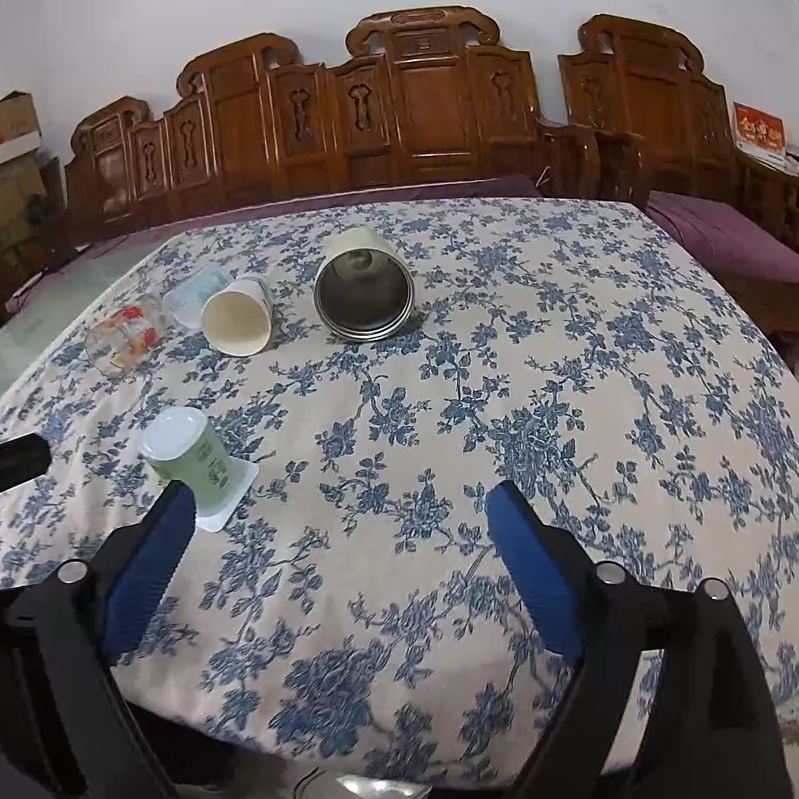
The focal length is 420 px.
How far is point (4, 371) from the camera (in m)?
0.55
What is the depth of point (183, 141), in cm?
139.9
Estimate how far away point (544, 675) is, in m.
0.15
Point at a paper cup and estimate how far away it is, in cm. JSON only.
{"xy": [237, 316], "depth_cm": 39.7}
